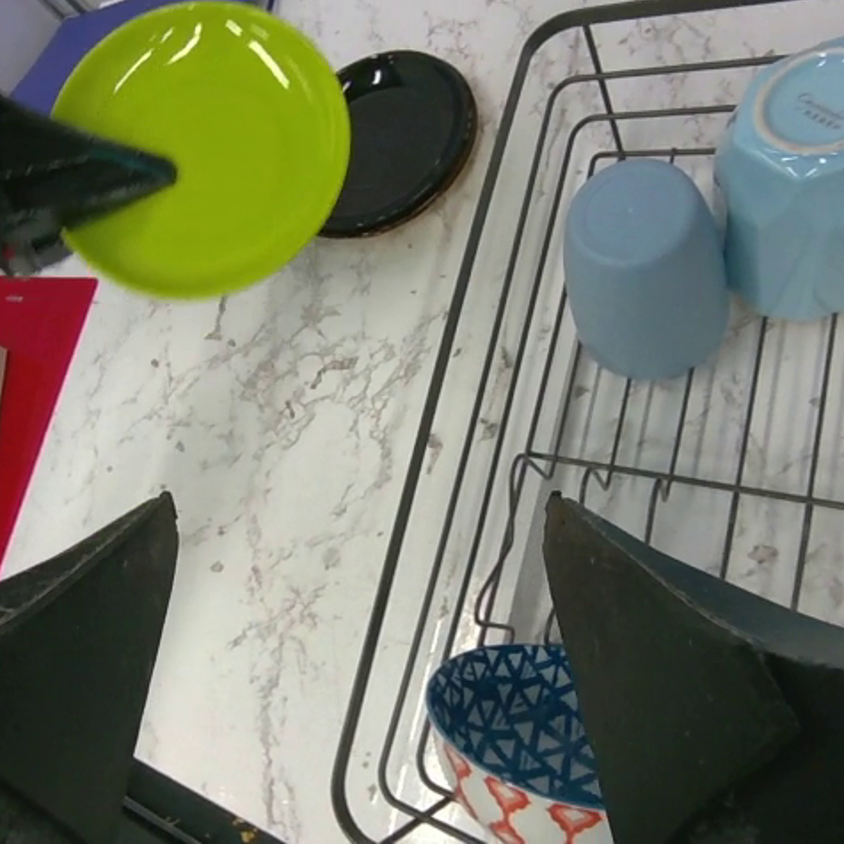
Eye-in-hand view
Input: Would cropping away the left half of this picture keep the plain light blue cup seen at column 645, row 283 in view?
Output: Yes.
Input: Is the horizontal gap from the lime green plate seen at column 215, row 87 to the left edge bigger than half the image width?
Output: No.
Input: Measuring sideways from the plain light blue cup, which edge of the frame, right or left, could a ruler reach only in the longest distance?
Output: Left.
